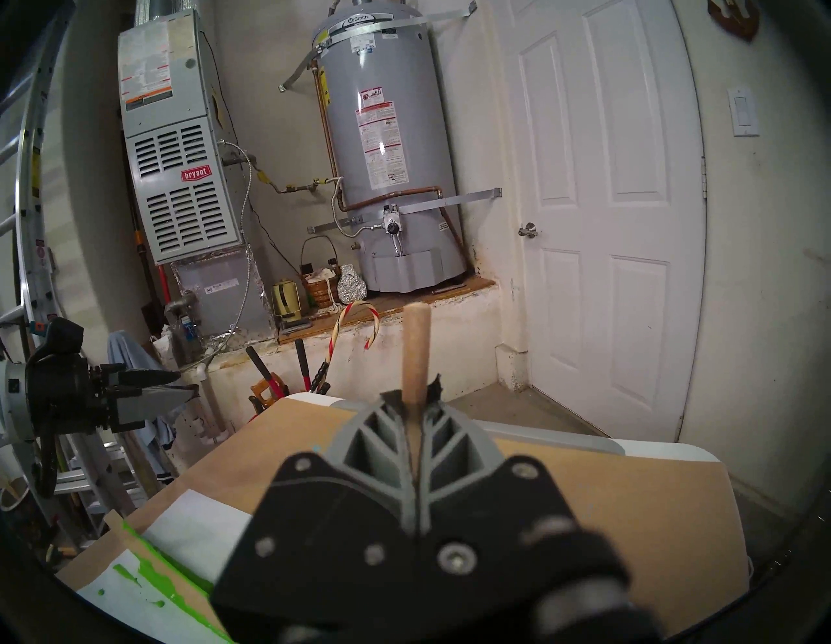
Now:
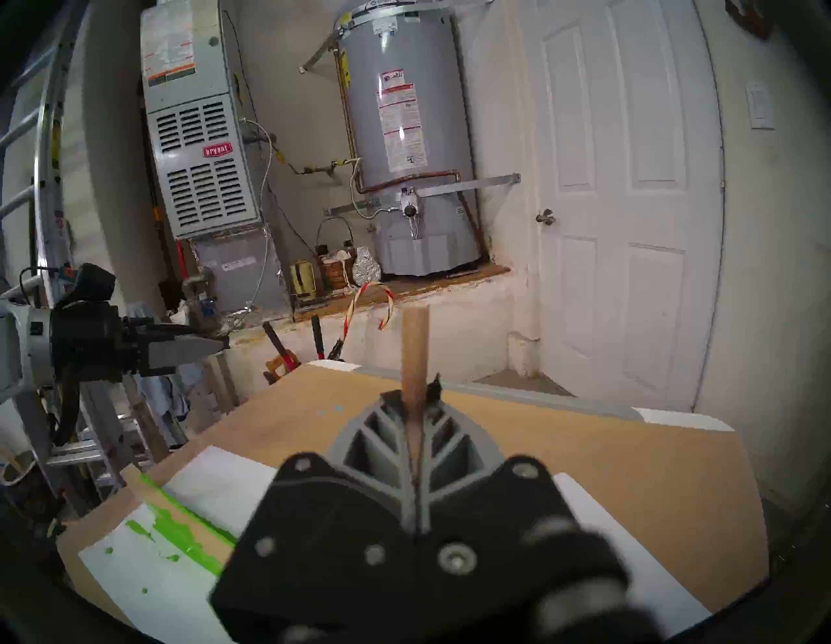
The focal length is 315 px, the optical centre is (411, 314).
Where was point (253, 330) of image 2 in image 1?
[238, 353]
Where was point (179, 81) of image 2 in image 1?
[157, 104]
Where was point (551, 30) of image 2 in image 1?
[528, 44]
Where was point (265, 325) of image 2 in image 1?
[249, 349]
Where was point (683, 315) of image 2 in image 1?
[668, 325]
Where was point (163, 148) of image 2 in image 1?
[141, 173]
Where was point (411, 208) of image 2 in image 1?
[394, 226]
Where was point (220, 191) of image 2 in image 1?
[200, 215]
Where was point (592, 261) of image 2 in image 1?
[575, 274]
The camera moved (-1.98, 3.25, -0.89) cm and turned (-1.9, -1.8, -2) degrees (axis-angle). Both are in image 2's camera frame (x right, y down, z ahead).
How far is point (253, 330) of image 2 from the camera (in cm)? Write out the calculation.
In image 1: (238, 353)
Lens distortion: small
With the camera's turn undone = (238, 353) rotated by (1.9, 1.8, 2) degrees = (250, 336)
Parallax in y = 336 − 330 = 6 px, too small to triangulate
Estimated depth ≈ 143.5 cm
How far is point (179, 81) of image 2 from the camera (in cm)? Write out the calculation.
In image 1: (157, 104)
Lens distortion: too large to triangulate
Estimated depth ≈ 98.7 cm
